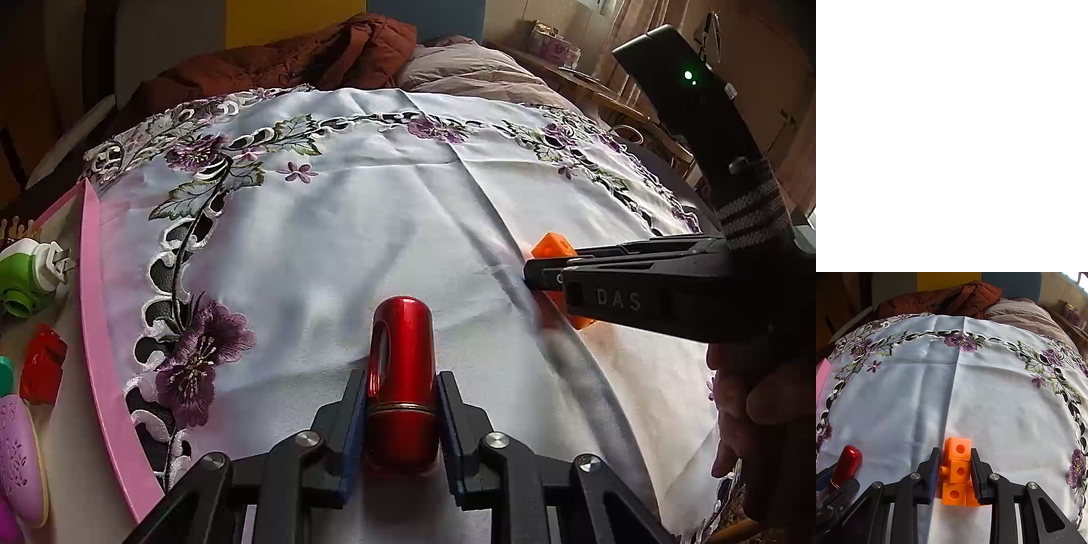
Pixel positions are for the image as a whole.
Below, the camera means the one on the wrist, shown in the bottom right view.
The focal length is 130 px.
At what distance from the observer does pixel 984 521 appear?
0.09 metres

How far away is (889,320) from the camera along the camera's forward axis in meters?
0.27

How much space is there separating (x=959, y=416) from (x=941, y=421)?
21 mm

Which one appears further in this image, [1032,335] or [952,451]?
[1032,335]

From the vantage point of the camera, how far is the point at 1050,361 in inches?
7.83

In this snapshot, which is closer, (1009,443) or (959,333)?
(1009,443)

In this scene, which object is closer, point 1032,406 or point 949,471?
point 949,471

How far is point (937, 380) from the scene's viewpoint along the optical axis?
0.16m

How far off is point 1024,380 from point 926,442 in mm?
161

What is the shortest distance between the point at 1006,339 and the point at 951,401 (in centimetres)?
18.8

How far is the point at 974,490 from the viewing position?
74 mm

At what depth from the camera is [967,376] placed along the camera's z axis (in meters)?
0.17

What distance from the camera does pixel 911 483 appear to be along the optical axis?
0.217 ft

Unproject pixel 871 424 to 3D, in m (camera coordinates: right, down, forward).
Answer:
(-0.097, 0.018, 0.133)

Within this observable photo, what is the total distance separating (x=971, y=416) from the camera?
0.14m

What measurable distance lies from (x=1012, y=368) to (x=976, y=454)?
0.482 feet

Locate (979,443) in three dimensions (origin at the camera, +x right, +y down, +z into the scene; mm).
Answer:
(29, 36, 127)

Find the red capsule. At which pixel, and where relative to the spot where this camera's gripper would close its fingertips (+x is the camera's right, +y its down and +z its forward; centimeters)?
[849,460], offset (-11.0, 0.5, -3.2)
